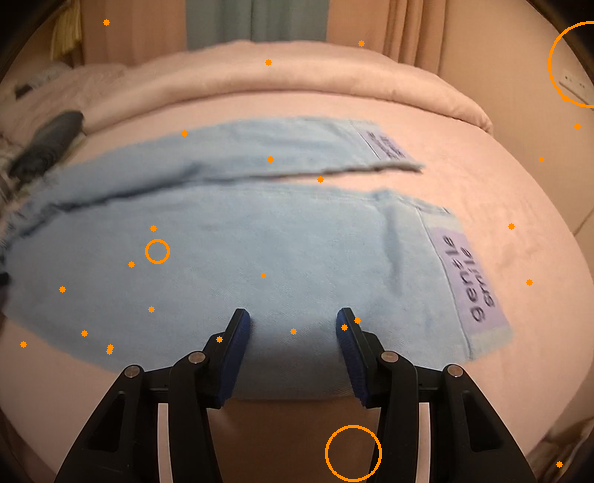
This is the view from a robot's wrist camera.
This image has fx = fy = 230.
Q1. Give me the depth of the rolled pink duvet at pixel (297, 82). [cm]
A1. 37.6

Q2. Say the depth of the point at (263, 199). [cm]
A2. 15.8

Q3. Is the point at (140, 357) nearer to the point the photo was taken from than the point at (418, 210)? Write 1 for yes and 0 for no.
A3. 1

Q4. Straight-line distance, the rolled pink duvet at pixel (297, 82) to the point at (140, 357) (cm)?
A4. 49.8

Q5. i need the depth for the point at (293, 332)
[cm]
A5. 10.5

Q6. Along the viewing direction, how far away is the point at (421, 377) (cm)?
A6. 6.2

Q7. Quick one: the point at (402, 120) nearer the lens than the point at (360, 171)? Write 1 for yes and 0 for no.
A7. 0

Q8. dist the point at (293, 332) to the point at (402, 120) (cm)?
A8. 36.3

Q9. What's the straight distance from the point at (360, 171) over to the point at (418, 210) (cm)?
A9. 6.6

